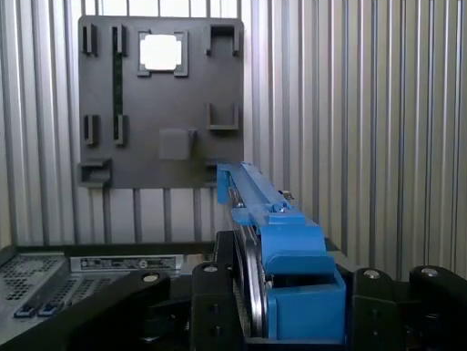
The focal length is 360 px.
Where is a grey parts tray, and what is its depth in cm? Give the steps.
Pixel: (160, 79)
Edge pixels: (160, 17), (160, 187)
Span in pixels = 187 - 17 = 170 px
Physical span ≈ 21.5 cm
Distance = focal length * physical span / span in pixels = 360 * 21.5 / 170 = 45.5 cm
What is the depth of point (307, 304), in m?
0.107
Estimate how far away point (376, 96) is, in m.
0.484
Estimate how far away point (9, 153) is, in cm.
46.0
